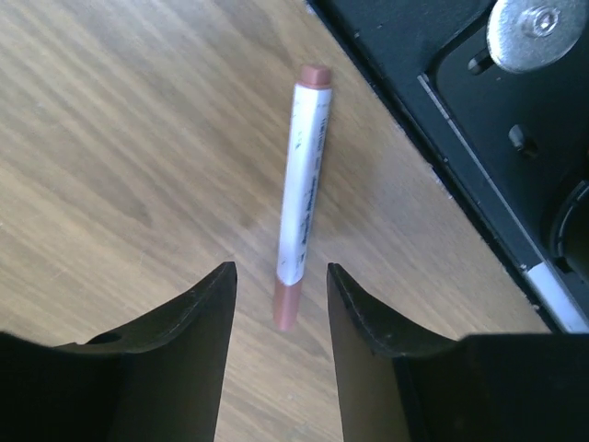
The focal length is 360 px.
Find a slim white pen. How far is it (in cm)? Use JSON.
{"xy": [311, 98], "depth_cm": 12.7}
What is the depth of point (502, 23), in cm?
11.9
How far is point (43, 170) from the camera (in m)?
0.154
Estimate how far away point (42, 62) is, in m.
0.132
